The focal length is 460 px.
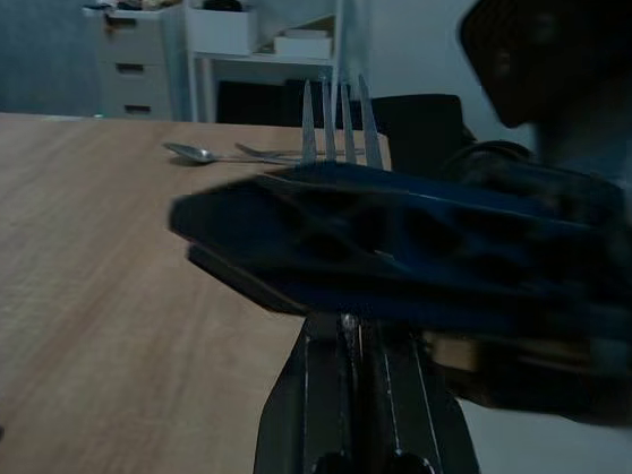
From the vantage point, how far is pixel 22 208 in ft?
1.498

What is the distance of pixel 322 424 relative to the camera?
64mm

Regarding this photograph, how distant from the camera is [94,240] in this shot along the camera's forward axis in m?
0.413

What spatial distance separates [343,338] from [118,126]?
2.321ft

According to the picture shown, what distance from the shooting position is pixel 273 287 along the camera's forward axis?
7.5cm

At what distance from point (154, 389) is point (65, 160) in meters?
0.411

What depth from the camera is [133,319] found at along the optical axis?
0.328m

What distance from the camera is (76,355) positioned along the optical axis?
0.968ft

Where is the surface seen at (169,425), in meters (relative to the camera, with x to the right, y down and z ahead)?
(-0.083, 0.107, 0.255)

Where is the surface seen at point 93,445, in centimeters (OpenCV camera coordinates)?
(-12.0, 11.3, 24.2)

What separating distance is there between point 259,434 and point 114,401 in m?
0.236

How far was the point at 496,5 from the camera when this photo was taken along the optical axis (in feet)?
0.393

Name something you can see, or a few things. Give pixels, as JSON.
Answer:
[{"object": "silver metal fork", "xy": [349, 135]}]

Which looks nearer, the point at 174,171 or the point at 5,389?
the point at 5,389

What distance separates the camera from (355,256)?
73 mm

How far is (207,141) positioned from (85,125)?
212mm

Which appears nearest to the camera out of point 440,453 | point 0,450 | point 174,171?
point 440,453

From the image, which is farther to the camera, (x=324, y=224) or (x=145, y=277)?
(x=145, y=277)
